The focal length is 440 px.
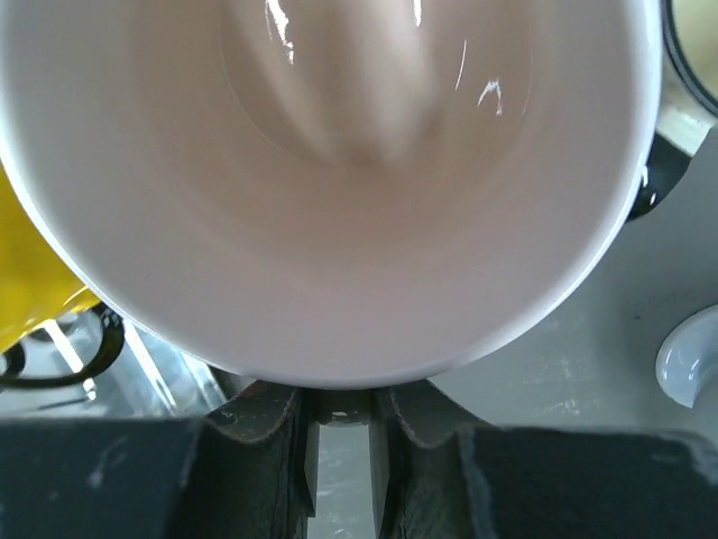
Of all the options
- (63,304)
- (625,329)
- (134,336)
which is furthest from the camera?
(134,336)

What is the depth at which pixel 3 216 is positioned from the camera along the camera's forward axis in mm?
143

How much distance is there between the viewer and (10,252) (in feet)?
0.470

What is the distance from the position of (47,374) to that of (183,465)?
0.966 ft

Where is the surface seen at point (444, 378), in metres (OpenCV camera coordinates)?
(0.047, 0.058, 0.242)

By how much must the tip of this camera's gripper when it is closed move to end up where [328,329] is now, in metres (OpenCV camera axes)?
(-0.003, -0.009, -0.060)

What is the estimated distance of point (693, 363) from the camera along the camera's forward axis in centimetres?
21.9

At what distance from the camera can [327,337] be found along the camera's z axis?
0.289 ft

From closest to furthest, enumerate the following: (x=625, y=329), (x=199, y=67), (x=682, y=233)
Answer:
(x=199, y=67)
(x=682, y=233)
(x=625, y=329)

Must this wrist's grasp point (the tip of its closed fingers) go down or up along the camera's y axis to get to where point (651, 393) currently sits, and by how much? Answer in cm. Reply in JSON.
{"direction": "down", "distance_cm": 4.5}

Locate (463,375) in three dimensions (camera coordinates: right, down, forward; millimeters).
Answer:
(57, 56, 240)

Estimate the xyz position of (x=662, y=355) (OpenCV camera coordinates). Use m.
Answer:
(0.157, 0.042, 0.224)

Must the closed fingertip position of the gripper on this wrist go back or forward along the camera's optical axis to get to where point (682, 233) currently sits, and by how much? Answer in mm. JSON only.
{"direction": "forward", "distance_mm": 50}

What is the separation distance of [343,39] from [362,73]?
0.010m

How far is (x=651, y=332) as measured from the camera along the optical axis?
0.221 metres

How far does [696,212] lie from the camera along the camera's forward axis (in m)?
0.195

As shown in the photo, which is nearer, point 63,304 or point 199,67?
point 199,67

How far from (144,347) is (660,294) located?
27.3cm

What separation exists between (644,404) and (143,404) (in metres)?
0.291

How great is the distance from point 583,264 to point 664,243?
6.46 inches

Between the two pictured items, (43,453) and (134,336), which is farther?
(134,336)

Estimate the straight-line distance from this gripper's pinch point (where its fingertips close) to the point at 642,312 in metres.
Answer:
0.160

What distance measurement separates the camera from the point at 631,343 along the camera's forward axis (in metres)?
0.225

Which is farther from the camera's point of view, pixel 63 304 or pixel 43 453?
pixel 63 304

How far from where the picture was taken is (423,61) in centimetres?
12.0

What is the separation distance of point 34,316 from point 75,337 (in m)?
0.101

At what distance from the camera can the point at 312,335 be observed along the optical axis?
8.9 centimetres
